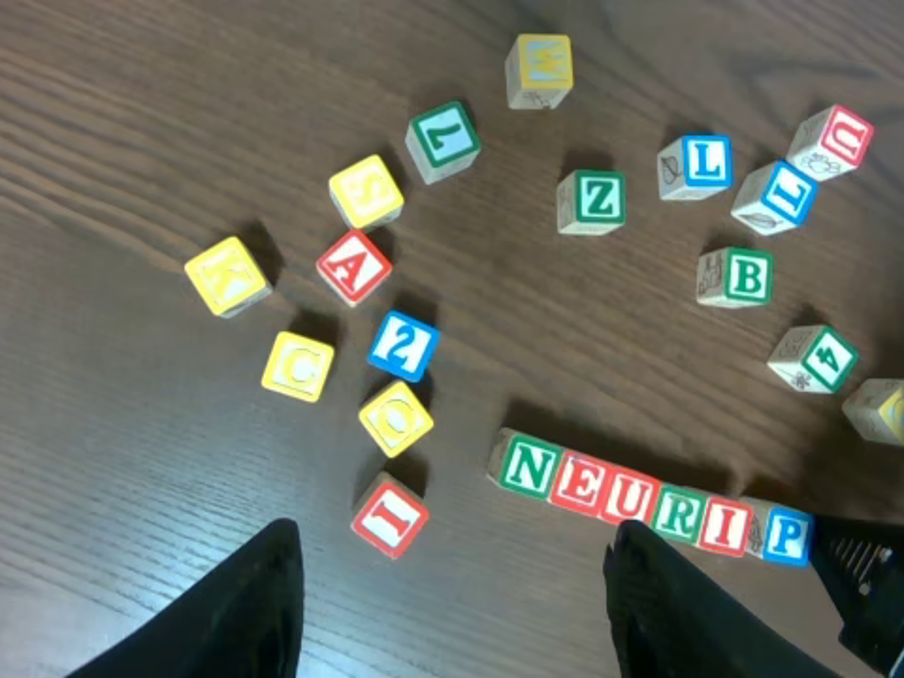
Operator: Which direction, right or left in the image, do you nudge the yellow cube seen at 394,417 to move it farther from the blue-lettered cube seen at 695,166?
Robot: Left
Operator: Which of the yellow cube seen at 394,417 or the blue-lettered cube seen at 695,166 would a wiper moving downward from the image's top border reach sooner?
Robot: The blue-lettered cube
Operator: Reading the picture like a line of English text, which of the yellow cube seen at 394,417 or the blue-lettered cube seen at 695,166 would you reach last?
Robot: The blue-lettered cube
